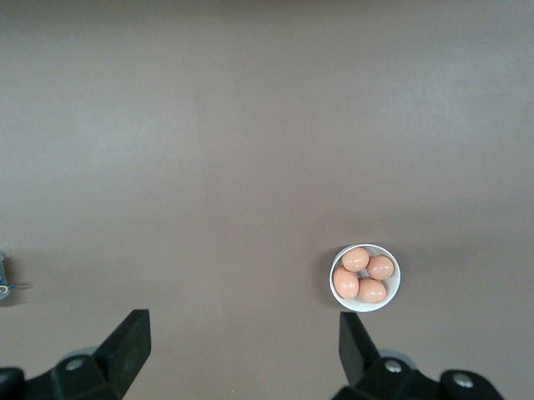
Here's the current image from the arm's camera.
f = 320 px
In reality, the smooth tan egg @ 345,282 is 1.7 in wide.
From the smooth tan egg @ 345,282 to the bowl @ 355,304 it is 1.7 in.
Relative to the camera, the bowl sits at a depth of 21.5 in.
The distance from the camera to the smooth tan egg @ 345,282 is 21.3 in.
